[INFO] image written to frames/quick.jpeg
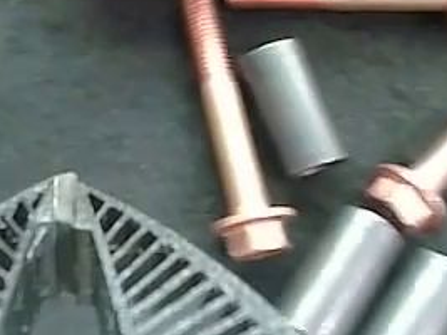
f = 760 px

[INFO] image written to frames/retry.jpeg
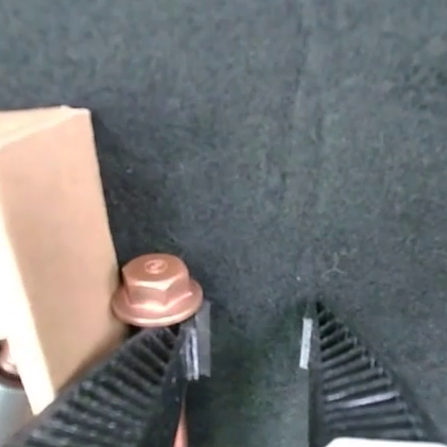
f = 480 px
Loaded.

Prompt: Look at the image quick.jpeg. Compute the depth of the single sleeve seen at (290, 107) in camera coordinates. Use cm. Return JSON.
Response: {"result_cm": 20.2}

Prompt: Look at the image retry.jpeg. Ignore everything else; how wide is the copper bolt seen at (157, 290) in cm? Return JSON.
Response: {"result_cm": 2.1}

